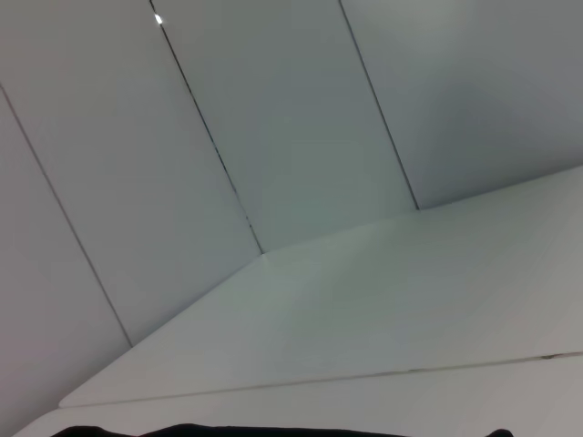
the spot at pixel (510, 325) camera distance = 47.1cm
the spot at pixel (42, 398) distance from viewpoint = 86.1cm
distance from camera to the spot at pixel (138, 219) = 105.0cm
the spot at pixel (394, 201) range from camera = 104.2cm
